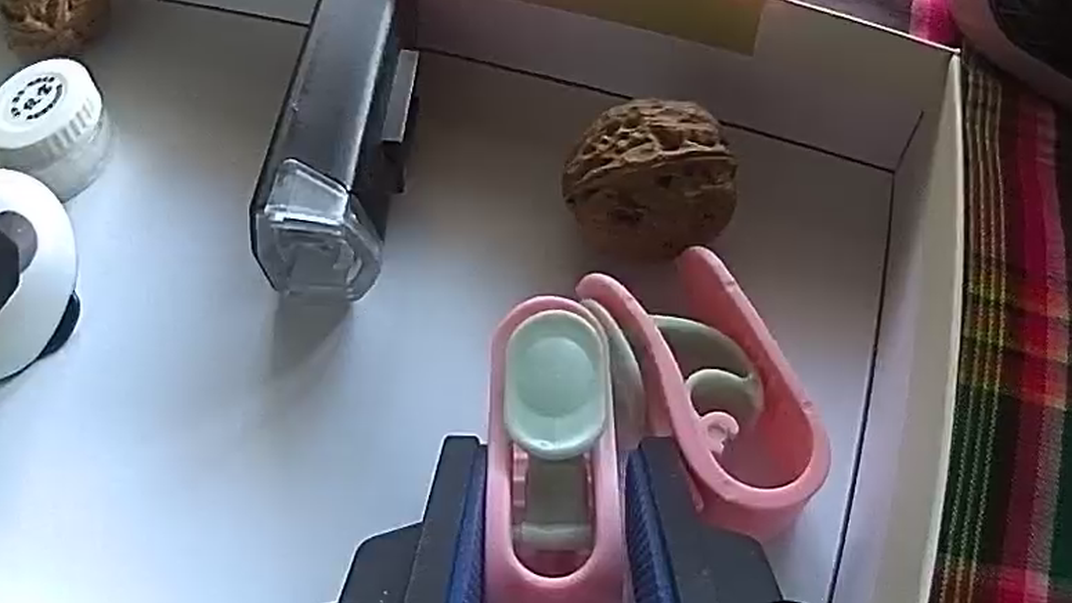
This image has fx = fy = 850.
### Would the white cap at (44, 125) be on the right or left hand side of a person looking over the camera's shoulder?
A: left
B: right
A: left

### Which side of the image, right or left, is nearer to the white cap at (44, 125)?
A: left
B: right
A: left

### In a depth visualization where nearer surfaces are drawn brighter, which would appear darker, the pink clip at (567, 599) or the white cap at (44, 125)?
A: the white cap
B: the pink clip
A: the white cap

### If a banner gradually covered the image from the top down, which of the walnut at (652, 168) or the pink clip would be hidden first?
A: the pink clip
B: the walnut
B: the walnut

